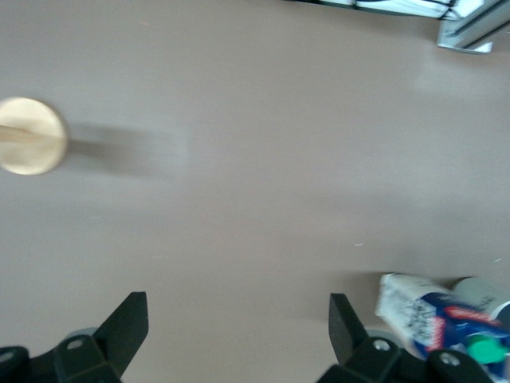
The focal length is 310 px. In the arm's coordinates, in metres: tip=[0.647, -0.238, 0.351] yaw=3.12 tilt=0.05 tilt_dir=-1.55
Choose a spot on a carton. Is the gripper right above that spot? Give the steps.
Carton: pixel (434, 324)
Going straight down, the gripper lands at: (252, 223)
Offset right in the picture ≈ 0.223 m
Offset up in the picture ≈ -0.109 m
Picture right, in the arm's axes = (cos(yaw), sin(yaw)) = (cos(3.12), sin(3.12)) = (-1.000, 0.022)
Picture up, in the arm's axes = (-sin(yaw), cos(yaw)) = (-0.022, -1.000)
Move = offset right × picture right + offset up × picture up = 0.223 × (-1.000, 0.022) + (-0.109) × (-0.022, -1.000) = (-0.221, 0.114) m
Target = tip + move = (0.647, -0.238) + (-0.221, 0.114) = (0.426, -0.124) m
Length of the move = √((-0.221)² + 0.114²) = 0.249 m
Lined up (within 0.02 m)? 0.249 ≥ 0.02, so no
